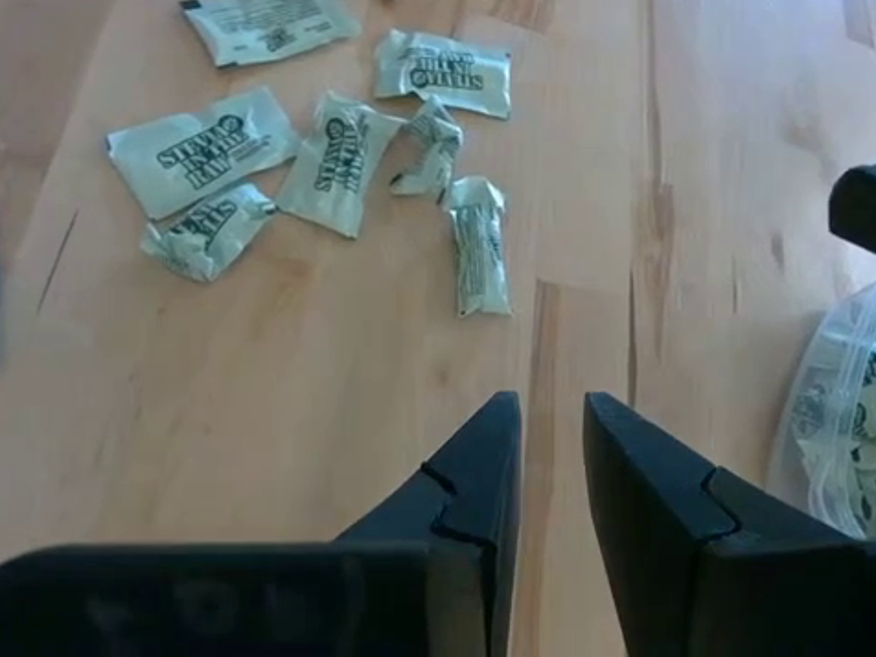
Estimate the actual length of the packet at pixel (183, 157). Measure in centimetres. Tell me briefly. 6.1 centimeters.
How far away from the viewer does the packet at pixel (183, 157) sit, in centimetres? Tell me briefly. Estimated at 21.3 centimeters.
